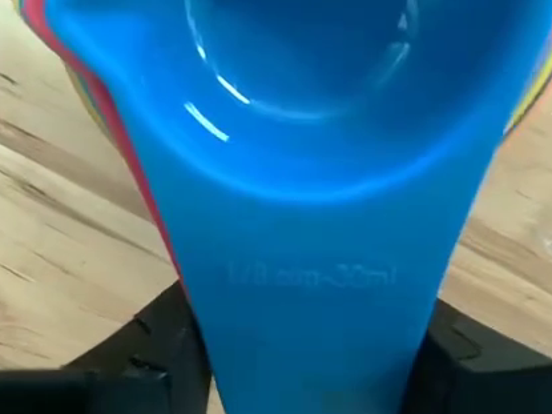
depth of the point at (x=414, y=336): 71 mm.
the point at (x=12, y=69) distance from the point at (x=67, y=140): 26 mm.
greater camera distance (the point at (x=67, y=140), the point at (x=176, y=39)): The point at (x=67, y=140).
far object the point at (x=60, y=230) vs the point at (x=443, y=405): The point at (x=60, y=230).
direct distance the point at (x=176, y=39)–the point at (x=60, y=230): 107 mm.
